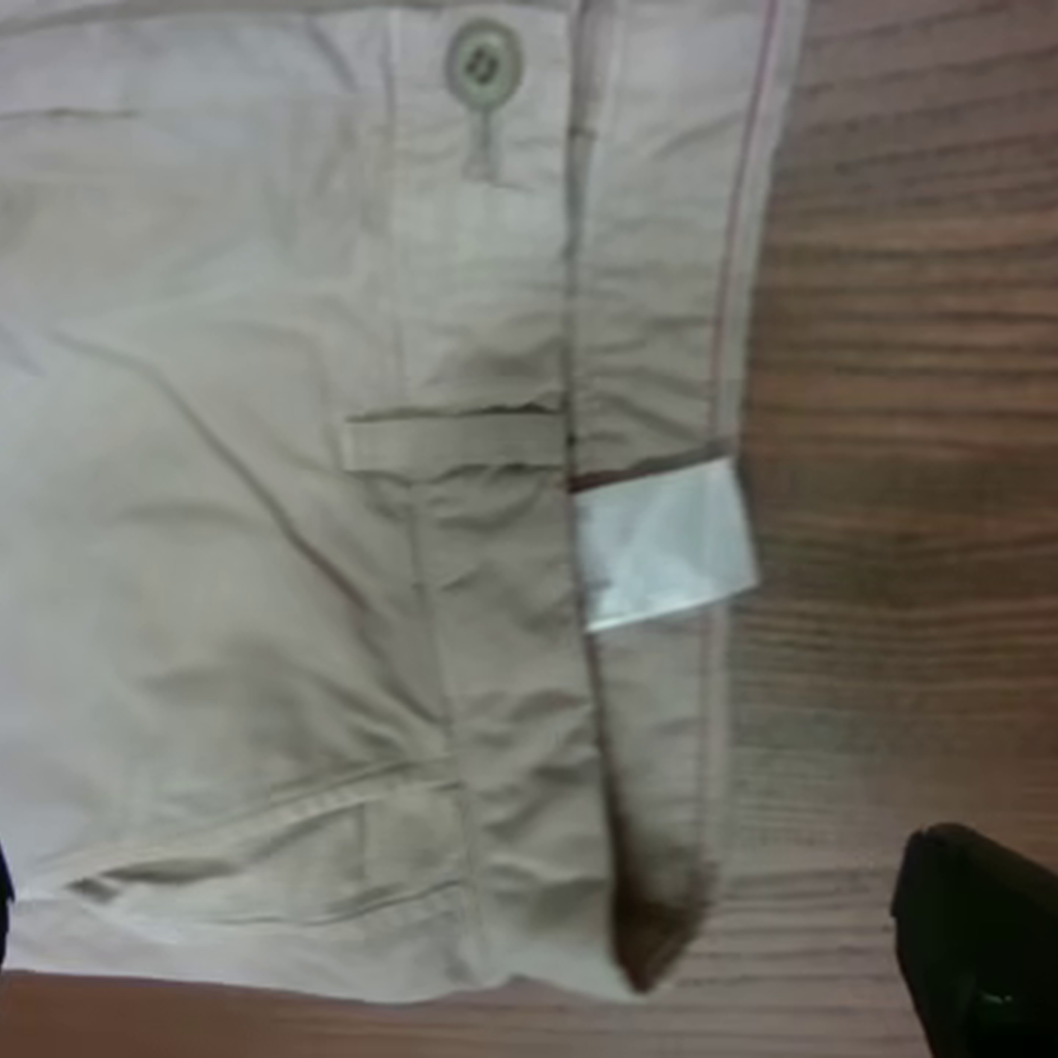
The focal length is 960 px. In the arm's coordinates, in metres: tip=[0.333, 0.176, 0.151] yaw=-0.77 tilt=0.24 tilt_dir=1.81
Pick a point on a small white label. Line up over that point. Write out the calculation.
Small white label: pixel (665, 539)
Going straight down, the gripper lands at: (579, 478)
Offset right in the picture ≈ 0.022 m
Offset up in the picture ≈ -0.014 m
Picture right, in the arm's axes = (cos(yaw), sin(yaw)) = (cos(-0.77), sin(-0.77)) = (0.718, -0.696)
Picture up, in the arm's axes = (-sin(yaw), cos(yaw)) = (0.696, 0.718)
Move = offset right × picture right + offset up × picture up = 0.022 × (0.718, -0.696) + (-0.014) × (0.696, 0.718) = (0.006, -0.025) m
Goal = tip + move = (0.333, 0.176) + (0.006, -0.025) = (0.339, 0.151) m
Distance to move = √(0.006² + (-0.025)²) = 0.026 m
Lined up before the move (within 0.02 m)? 0.026 ≥ 0.02, so no
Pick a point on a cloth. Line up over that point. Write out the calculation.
Cloth: pixel (110, 333)
Going straight down, the gripper lands at: (579, 478)
Offset right in the picture ≈ -0.130 m
Offset up in the picture ≈ 0.034 m
Picture right, in the arm's axes = (cos(yaw), sin(yaw)) = (cos(-0.77), sin(-0.77)) = (0.718, -0.696)
Picture up, in the arm's axes = (-sin(yaw), cos(yaw)) = (0.696, 0.718)
Move = offset right × picture right + offset up × picture up = -0.130 × (0.718, -0.696) + 0.034 × (0.696, 0.718) = (-0.070, 0.115) m
Goal = tip + move = (0.333, 0.176) + (-0.070, 0.115) = (0.263, 0.291) m
Distance to move = √((-0.070)² + 0.115²) = 0.135 m
Lined up before the move (within 0.02 m)? 0.135 ≥ 0.02, so no
